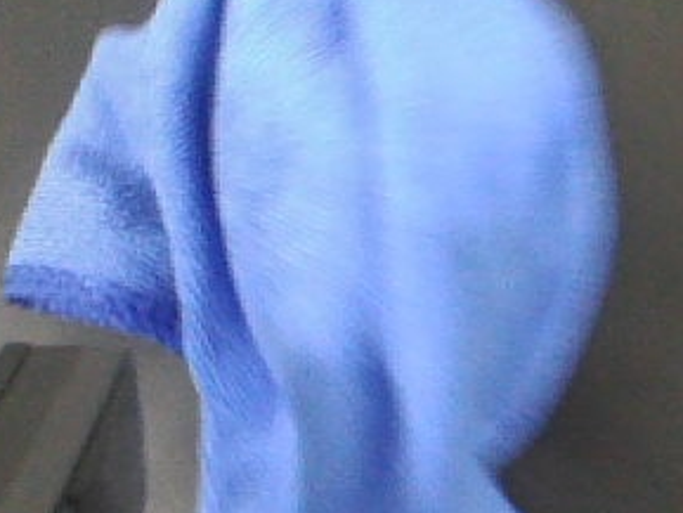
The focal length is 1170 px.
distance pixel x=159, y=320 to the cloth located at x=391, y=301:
1.7 inches.
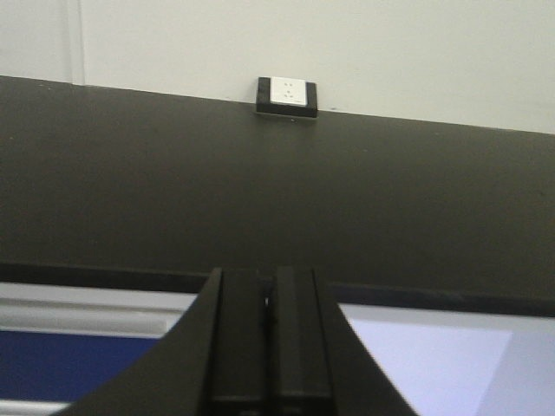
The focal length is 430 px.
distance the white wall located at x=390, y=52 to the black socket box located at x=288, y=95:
10.9 inches.
